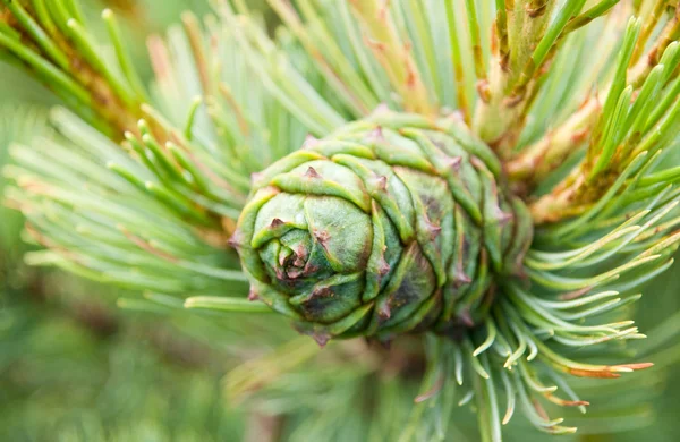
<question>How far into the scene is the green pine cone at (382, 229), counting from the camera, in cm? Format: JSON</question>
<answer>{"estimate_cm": 19.1}</answer>
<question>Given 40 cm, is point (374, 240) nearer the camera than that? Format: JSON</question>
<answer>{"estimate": true}</answer>
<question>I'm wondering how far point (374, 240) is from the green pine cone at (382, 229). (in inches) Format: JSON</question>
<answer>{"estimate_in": 0.1}</answer>
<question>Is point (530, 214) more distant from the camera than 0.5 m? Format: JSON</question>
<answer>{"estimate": false}</answer>
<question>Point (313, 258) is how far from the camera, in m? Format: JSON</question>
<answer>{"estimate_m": 0.191}</answer>
